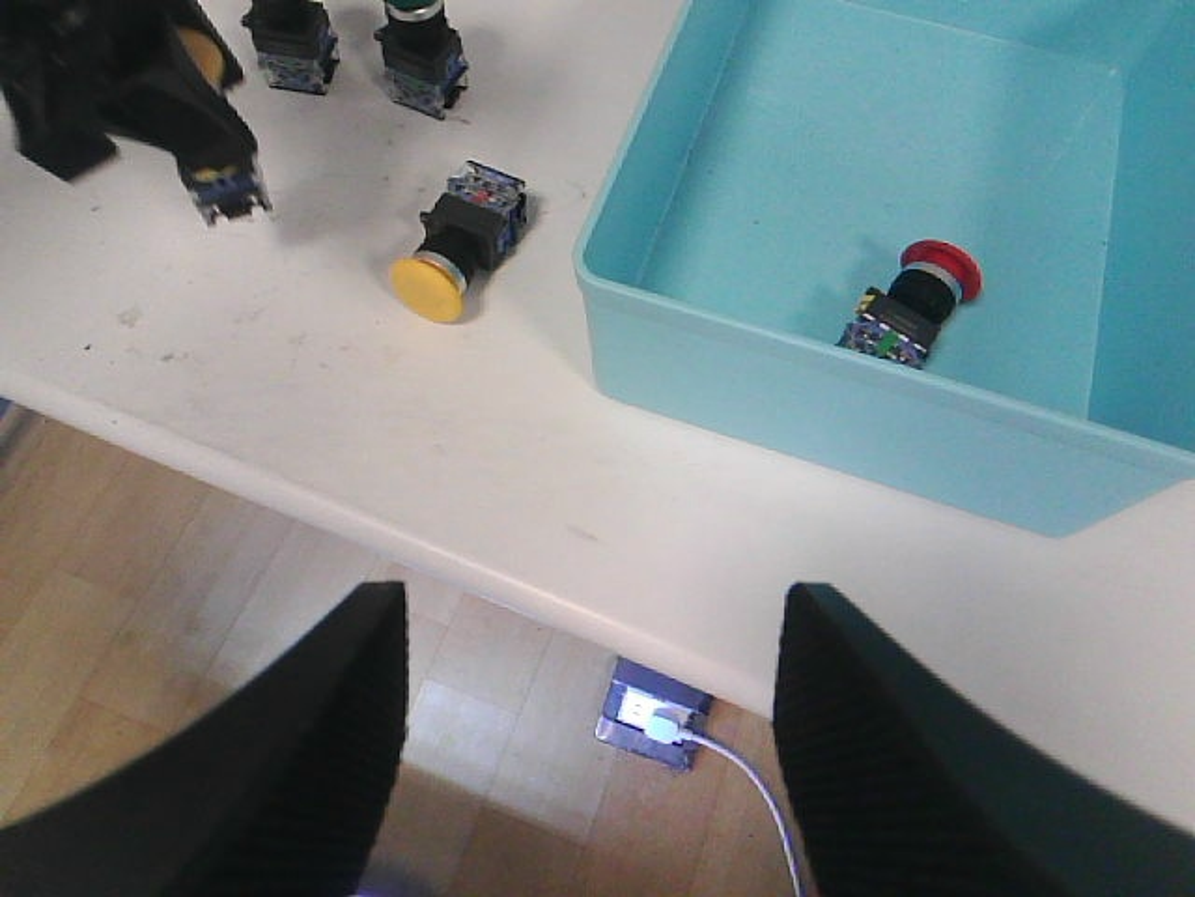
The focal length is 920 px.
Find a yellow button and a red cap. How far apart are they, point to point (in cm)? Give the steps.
Yellow button: pixel (421, 284), depth ≈ 42.5 cm
Red cap: pixel (940, 253), depth ≈ 42.2 cm
Gap across the image ≈ 23.8 cm
Depth gap = 42.5 - 42.2 = 0.3 cm
Total distance = √(gap across the image² + depth gap²) = √(23.8² + 0.3²) = 23.8 cm
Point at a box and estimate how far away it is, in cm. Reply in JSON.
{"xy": [811, 135], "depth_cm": 49.9}
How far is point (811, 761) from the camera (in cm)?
10.2
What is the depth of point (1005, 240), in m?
0.471
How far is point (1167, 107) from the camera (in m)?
0.451
